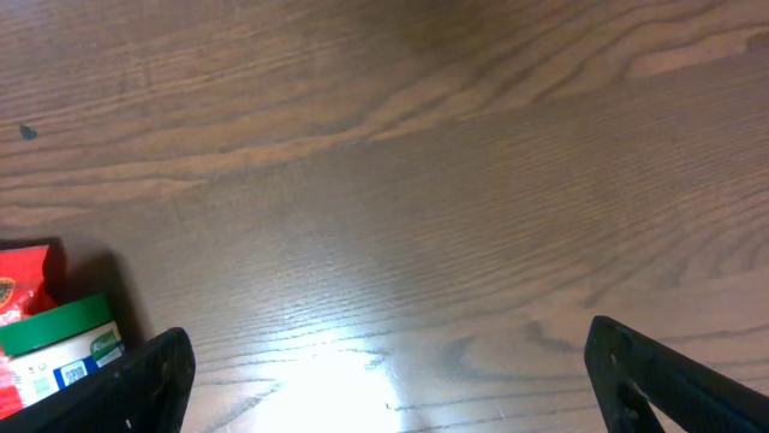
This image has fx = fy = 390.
What's the approach-axis offset to the red snack packet located at (25, 300) from the fingertips? I need it in meters.

0.176 m forward.

hmm, the red snack packet located at (25, 300)... left of my hand or right?

Confirmed: left.

